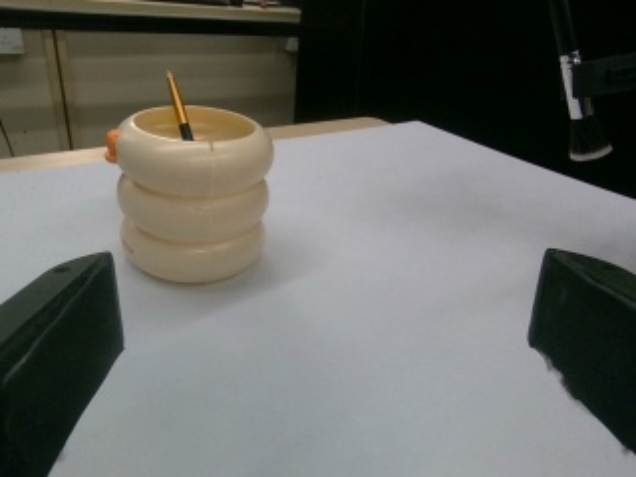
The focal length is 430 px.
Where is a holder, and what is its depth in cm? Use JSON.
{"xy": [193, 195], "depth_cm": 25.5}
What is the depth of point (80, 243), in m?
0.32
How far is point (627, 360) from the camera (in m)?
0.07
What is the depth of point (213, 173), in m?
0.25
